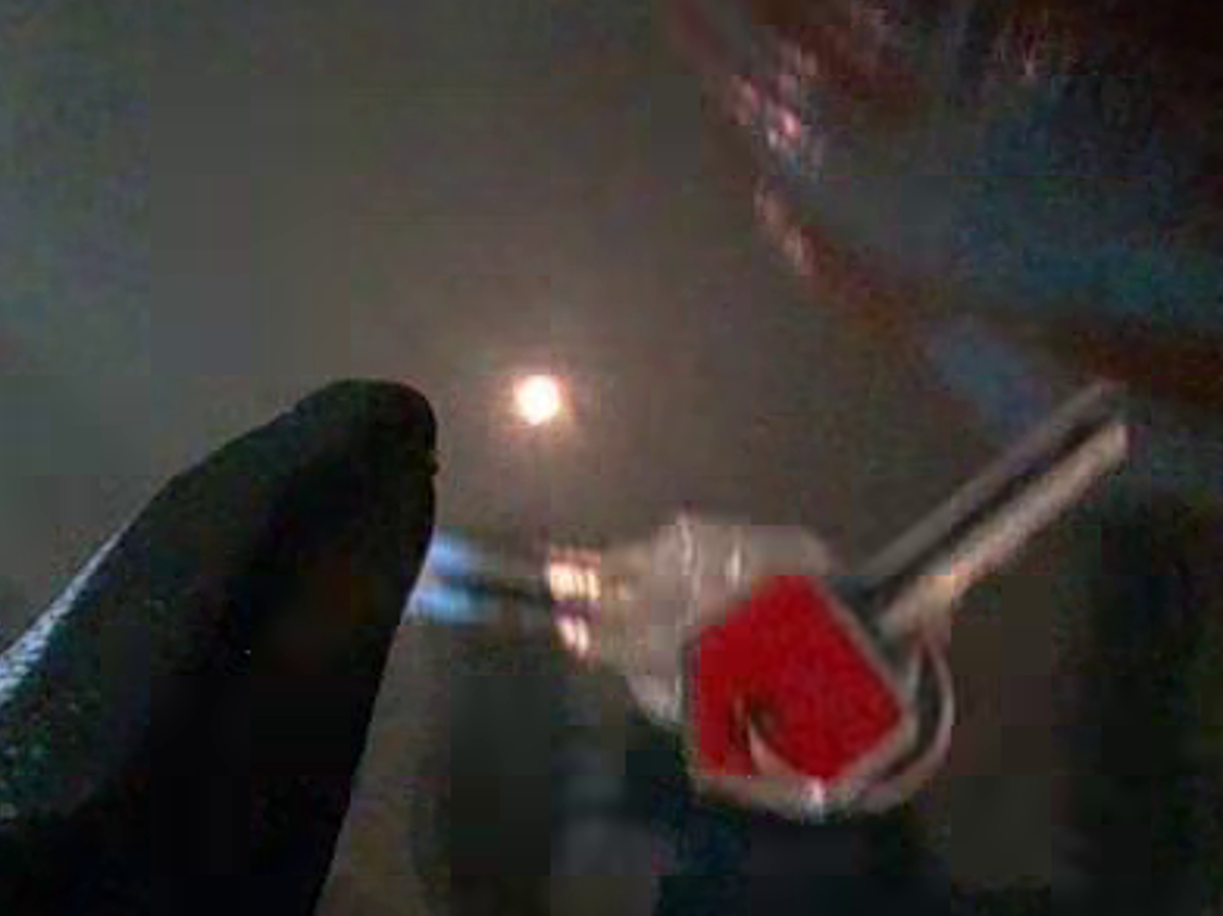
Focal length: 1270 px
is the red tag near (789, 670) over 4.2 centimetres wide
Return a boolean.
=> false
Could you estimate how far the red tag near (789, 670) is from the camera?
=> 116 millimetres or so.
